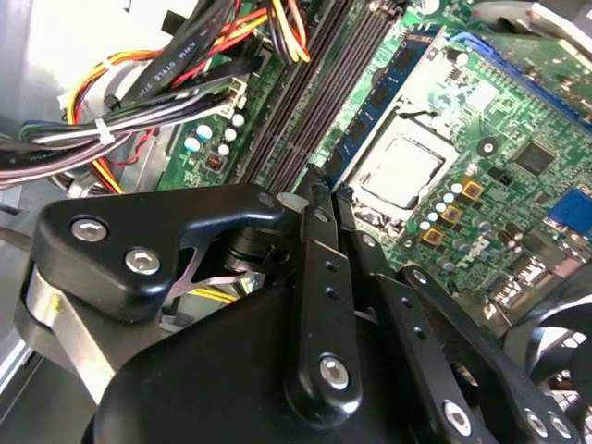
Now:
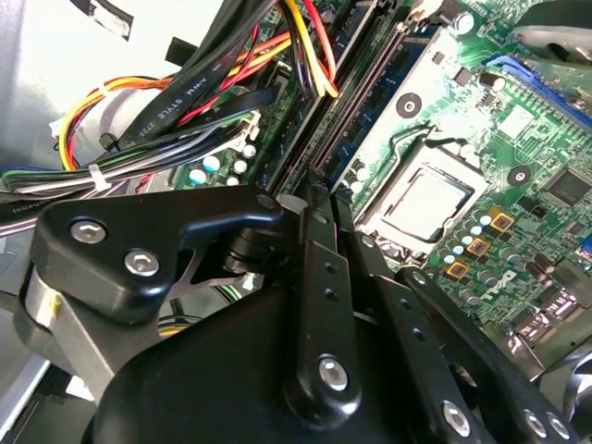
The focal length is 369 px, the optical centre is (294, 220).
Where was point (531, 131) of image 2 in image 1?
[497, 105]
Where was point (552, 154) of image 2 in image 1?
[517, 126]
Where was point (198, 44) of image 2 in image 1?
[188, 17]
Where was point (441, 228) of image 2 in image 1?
[417, 196]
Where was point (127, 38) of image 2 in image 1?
[128, 10]
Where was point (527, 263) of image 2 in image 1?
[499, 231]
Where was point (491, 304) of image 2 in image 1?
[467, 272]
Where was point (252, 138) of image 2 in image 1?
[240, 107]
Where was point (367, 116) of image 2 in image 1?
[344, 88]
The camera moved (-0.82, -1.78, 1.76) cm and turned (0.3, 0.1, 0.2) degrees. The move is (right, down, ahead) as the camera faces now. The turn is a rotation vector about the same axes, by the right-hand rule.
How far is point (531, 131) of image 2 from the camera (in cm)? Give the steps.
Same point in image 1: (497, 105)
Lens distortion: small
Without the rotation = (497, 105) rotated by (-0.3, -0.1, -0.2) degrees = (495, 107)
Disparity in x = 495 - 531 = -36 px
Pixels from centre = 495 - 294 = 201 px
Depth = (focal length * move right - pixels from centre * move ahead) / disparity = (369 * (-0.82) - 201 * 1.76) / (-36) = (-302.58 - 353.76) / (-36) = -656.34 / (-36) = 18.2 cm
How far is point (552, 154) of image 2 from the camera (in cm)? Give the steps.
Same point in image 1: (517, 126)
Lens distortion: small
Without the rotation = (517, 126) rotated by (-0.3, -0.1, -0.2) degrees = (516, 127)
Disparity in x = 516 - 552 = -36 px
Pixels from centre = 516 - 294 = 222 px
Depth = (focal length * move right - pixels from centre * move ahead) / disparity = (369 * (-0.82) - 222 * 1.76) / (-36) = (-302.58 - 390.72) / (-36) = -693.3 / (-36) = 19.3 cm
